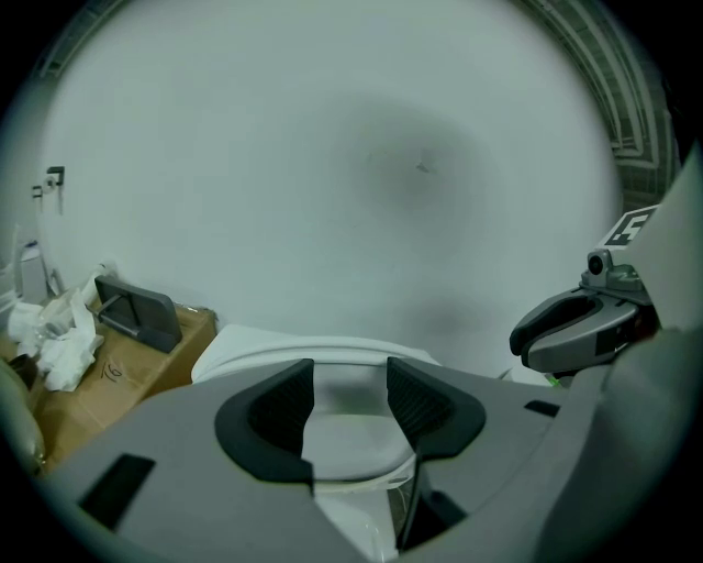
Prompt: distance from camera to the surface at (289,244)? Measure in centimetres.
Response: 31.1

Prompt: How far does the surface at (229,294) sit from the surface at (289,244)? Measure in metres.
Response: 0.194

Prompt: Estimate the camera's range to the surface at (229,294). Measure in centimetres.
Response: 33.4

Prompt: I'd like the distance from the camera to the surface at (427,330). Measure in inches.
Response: 15.8

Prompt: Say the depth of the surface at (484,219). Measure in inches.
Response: 12.7

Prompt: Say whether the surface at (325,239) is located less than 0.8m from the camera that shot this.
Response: Yes

